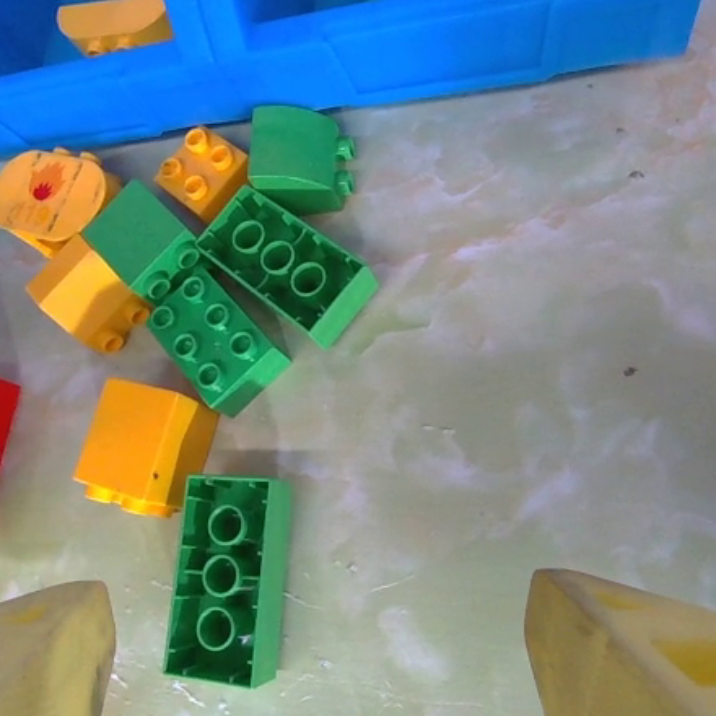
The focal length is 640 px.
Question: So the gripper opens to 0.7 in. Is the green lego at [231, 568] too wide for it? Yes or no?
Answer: yes

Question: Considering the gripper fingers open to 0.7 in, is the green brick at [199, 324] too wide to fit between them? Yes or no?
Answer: yes

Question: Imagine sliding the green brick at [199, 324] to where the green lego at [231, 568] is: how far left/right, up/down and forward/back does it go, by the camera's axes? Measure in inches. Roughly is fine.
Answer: 1 in to the right, 3 in down, 1 in back

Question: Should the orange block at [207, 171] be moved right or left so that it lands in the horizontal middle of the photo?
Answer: right

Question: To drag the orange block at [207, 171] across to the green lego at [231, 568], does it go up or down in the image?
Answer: down

